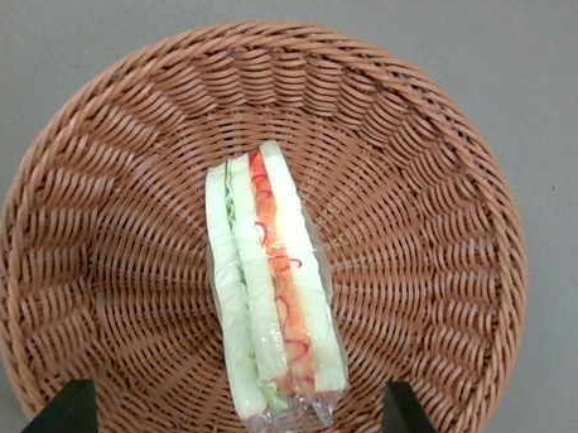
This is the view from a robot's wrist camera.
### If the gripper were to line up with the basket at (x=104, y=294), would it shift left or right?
left

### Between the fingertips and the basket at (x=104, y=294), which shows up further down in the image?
the fingertips

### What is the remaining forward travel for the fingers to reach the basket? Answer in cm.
14.5 centimeters

